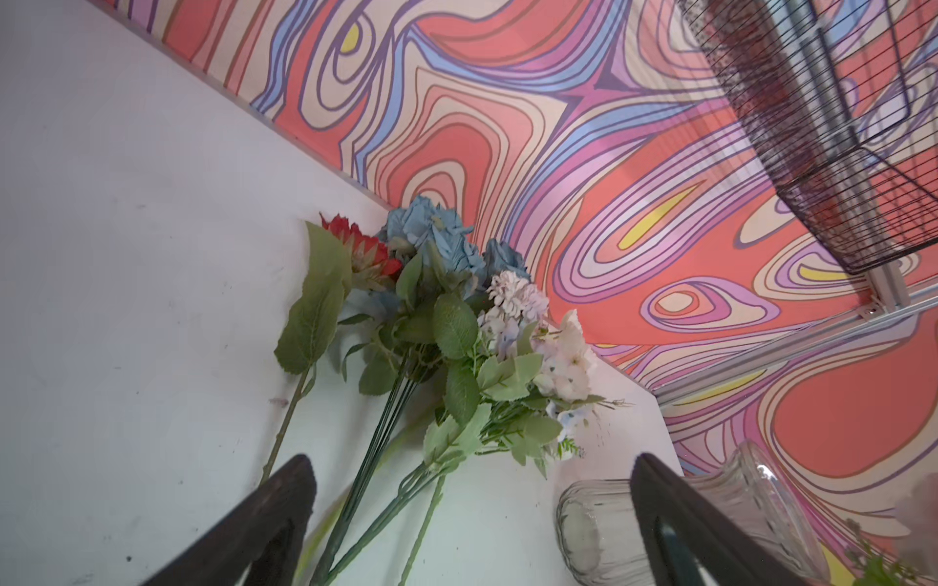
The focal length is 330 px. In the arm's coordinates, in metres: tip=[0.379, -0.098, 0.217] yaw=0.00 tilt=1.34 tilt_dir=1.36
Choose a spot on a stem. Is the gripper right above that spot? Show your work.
Stem: at (437, 491)
Going straight down, the gripper lands at: (244, 569)
Gap right in the picture ≈ 0.129 m
Gap up in the picture ≈ 0.058 m
Picture right, in the arm's axes = (cos(yaw), sin(yaw)) = (cos(0.00), sin(0.00)) = (1.000, 0.000)
Picture up, in the arm's axes = (-sin(yaw), cos(yaw)) = (0.000, 1.000)
Move = gap right × picture right + gap up × picture up = 0.129 × (1.000, 0.000) + 0.058 × (0.000, 1.000) = (0.129, 0.058) m
Target = tip + move = (0.379, -0.098) + (0.129, 0.058) = (0.508, -0.040) m
Distance to move = √(0.129² + 0.058²) = 0.141 m
Lined up (within 0.02 m)? 0.141 ≥ 0.02, so no
